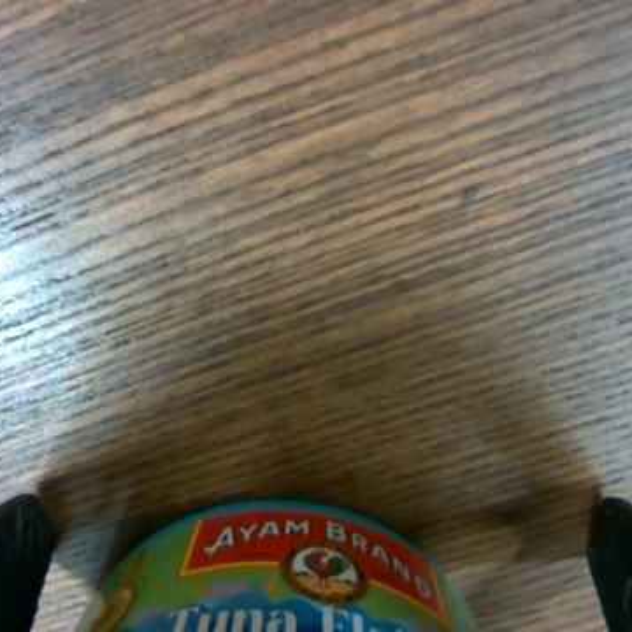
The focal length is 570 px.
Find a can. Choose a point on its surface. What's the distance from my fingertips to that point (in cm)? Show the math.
Where the fingertips would meet: at (318, 523), depth ≈ 9.5 cm
Can: at (260, 567), depth ≈ 7.9 cm
Ahead = object depth − fingertip depth = 7.9 − 9.5 = -1.6 cm
Right of the fingertips ≈ -0.8 cm
Down from the fingertips ≈ 0.1 cm
Total distance = √(ahead² + right² + down²) = √((-1.6)² + (-0.8)² + 0.1²) = 1.8 cm
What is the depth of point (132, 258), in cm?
8.6
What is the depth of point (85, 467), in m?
0.094
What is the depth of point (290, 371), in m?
0.090
